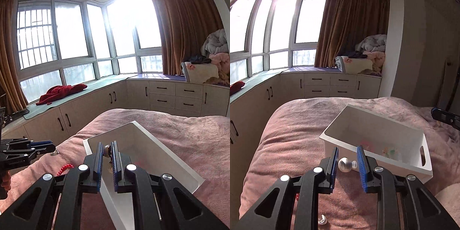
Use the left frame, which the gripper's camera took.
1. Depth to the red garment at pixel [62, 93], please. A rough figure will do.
112 centimeters.
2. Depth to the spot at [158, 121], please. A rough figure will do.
51 centimeters.
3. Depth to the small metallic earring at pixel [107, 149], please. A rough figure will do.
12 centimeters.
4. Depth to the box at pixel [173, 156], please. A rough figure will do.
23 centimeters.
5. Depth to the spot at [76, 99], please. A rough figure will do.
105 centimeters.
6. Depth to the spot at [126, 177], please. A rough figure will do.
7 centimeters.
